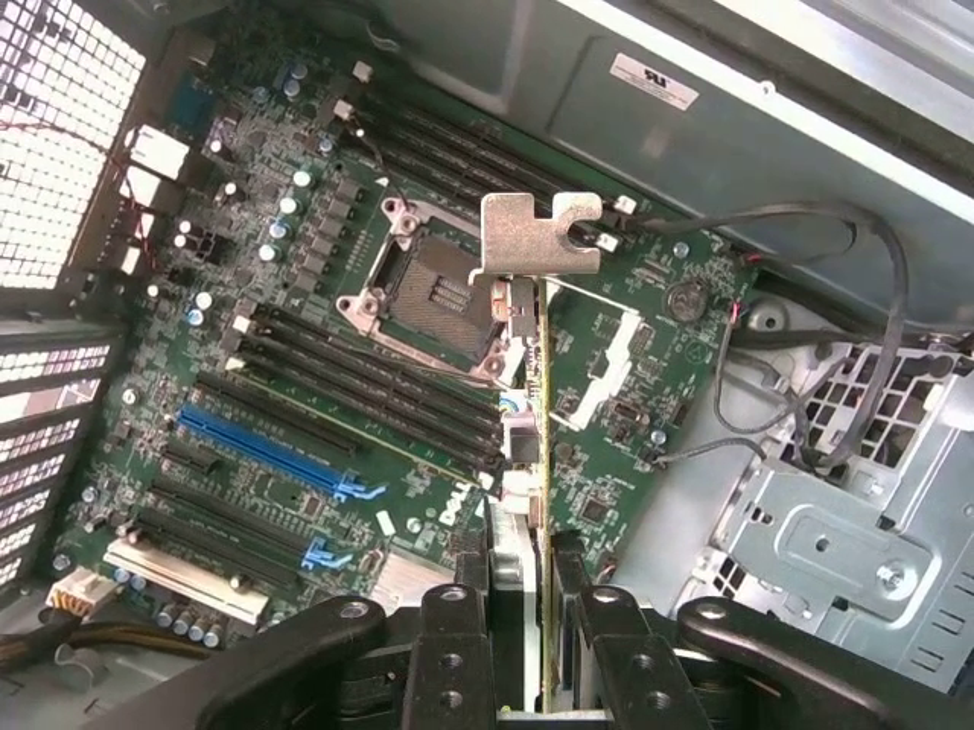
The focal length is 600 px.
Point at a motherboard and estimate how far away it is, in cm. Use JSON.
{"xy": [302, 447], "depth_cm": 31.8}
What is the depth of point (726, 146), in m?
0.222
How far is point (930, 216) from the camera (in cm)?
19.5
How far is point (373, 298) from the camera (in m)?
0.307
